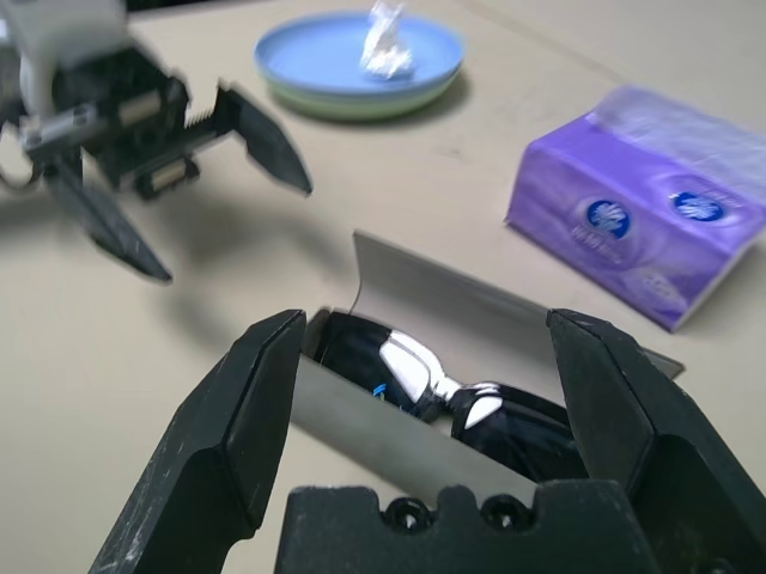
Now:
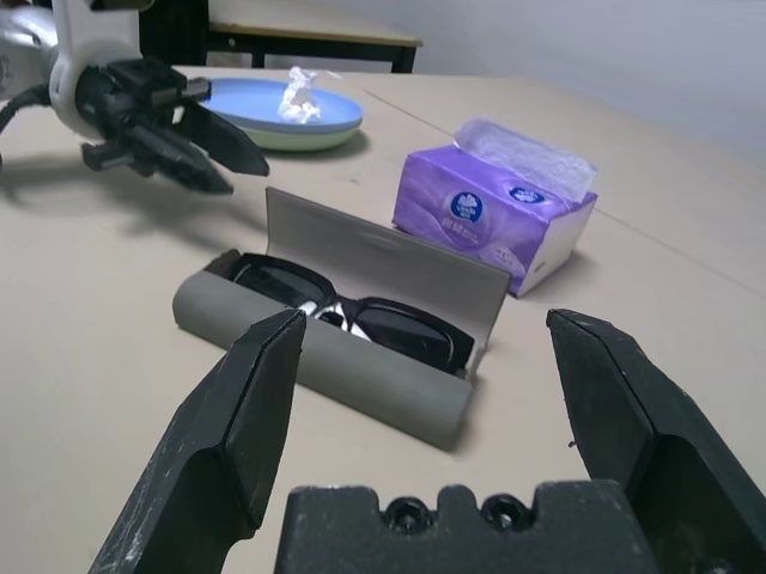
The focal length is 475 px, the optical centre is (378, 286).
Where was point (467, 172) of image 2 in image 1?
[610, 170]
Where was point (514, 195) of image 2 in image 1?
[678, 207]
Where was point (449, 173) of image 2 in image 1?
[585, 174]
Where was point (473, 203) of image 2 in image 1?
[617, 216]
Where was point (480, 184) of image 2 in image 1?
[628, 190]
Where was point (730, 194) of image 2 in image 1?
out of view
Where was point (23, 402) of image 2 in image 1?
hidden
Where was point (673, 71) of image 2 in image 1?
out of view
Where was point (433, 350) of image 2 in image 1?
[570, 465]
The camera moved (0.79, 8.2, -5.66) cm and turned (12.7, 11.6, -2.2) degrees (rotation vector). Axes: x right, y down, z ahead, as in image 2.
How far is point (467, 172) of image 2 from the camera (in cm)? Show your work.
Same point in image 1: (610, 170)
Lens distortion: small
Corrected for the turn = (610, 170) rotated by (-12.7, -11.6, 2.2) degrees = (498, 288)
Disparity in y = 288 - 172 = 116 px
Pixels from centre = 288 - 286 = 2 px
Depth = (focal length * move down - pixels from centre * move ahead) / disparity = (475 * 8.2 - 2 * (-5.66)) / 116 = (3895 - (-11.32)) / 116 = 3906.32 / 116 = 33.7 cm
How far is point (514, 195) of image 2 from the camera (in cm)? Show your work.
Same point in image 1: (678, 207)
Lens distortion: small
Corrected for the turn = (678, 207) rotated by (-12.7, -11.6, 2.2) degrees = (556, 324)
Disparity in y = 324 - 195 = 129 px
Pixels from centre = 324 - 286 = 38 px
Depth = (focal length * move down - pixels from centre * move ahead) / disparity = (475 * 8.2 - 38 * (-5.66)) / 129 = (3895 - (-215.08)) / 129 = 4110.08 / 129 = 31.9 cm
